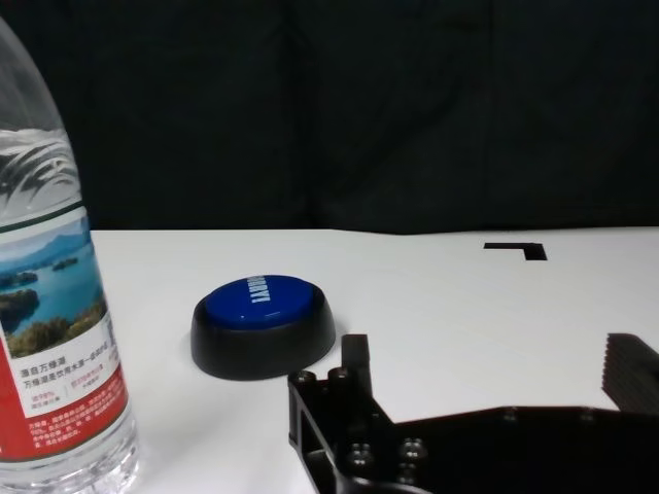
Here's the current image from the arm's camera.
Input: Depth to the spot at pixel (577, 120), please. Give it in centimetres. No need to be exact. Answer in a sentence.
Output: I'd estimate 50 cm.
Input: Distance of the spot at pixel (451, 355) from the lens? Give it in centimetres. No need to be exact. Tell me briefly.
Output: Close to 36 cm.
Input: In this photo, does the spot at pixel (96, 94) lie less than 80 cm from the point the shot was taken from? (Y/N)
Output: Y
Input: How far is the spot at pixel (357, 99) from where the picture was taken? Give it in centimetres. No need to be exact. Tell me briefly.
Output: Approximately 54 cm.
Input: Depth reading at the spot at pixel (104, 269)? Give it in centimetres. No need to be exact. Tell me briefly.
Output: About 54 cm.
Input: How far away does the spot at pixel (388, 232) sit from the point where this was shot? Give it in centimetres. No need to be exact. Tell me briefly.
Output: 58 cm or so.
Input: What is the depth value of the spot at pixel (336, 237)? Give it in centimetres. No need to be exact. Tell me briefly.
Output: Around 58 cm.
